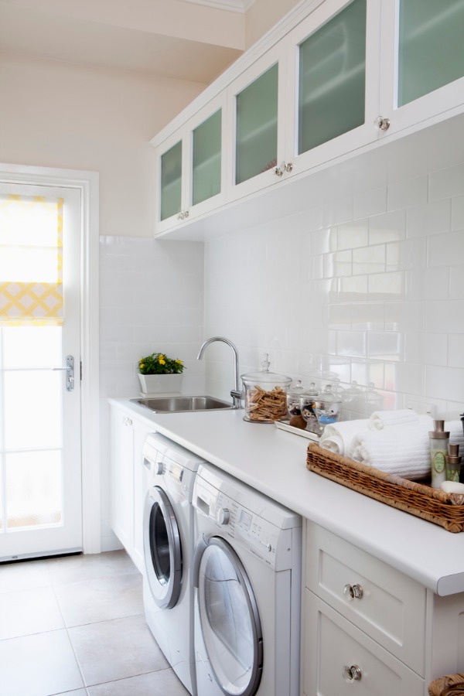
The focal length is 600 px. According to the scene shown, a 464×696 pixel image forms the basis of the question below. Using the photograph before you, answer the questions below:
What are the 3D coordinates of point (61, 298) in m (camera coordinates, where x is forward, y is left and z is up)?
(3.35, 0.95, 0.27)

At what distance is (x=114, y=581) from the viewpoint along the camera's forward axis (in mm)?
3100

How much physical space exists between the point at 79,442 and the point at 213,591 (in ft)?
5.95

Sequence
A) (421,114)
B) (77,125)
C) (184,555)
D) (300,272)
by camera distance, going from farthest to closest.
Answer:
1. (77,125)
2. (300,272)
3. (184,555)
4. (421,114)

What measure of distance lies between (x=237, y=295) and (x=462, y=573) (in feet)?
7.79

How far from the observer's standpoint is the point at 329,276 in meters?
2.44

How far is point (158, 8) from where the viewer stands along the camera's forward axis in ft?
9.60

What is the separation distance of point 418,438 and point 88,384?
231cm

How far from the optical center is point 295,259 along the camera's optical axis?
2693 mm

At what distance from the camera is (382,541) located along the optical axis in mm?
1171

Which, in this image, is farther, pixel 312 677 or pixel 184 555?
pixel 184 555

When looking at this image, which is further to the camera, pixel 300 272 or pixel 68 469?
pixel 68 469

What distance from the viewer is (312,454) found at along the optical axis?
1717mm

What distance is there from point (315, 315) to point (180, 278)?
1327 millimetres

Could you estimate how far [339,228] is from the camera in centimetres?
236

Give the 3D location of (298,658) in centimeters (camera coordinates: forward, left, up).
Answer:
(149, -17, -77)

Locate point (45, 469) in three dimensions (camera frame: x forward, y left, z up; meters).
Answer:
(3.43, 1.07, -0.69)

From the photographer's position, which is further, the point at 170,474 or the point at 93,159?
the point at 93,159

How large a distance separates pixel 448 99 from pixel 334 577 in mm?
1092

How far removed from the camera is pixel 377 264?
7.04 ft

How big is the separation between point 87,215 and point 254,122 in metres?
1.42

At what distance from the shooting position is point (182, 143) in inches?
120

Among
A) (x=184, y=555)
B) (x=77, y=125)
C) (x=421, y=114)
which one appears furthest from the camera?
(x=77, y=125)
